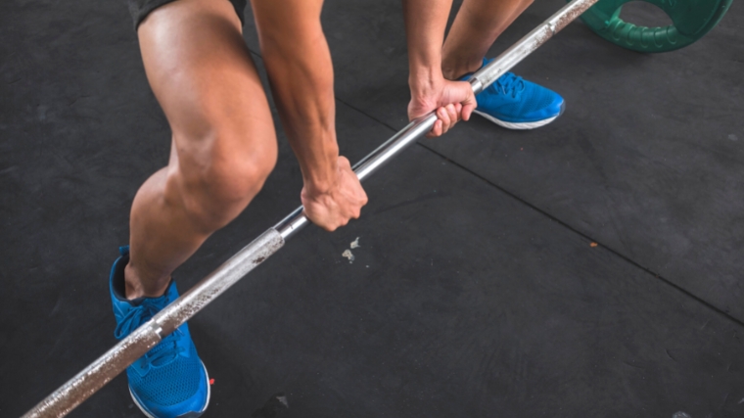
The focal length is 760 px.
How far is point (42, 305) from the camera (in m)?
1.253
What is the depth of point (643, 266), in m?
1.300
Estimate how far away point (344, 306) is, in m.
1.252
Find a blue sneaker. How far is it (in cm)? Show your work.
Position in the image: (518, 103)
Edges: (461, 78), (562, 111)
Size in the image = sqrt((562 - 461)^2 + (111 - 78)^2) = 106 px
Real size: about 21.0 cm
Distance from the camera = focal length * real size / size in the image = 760 * 21.0 / 106 = 150.6 cm
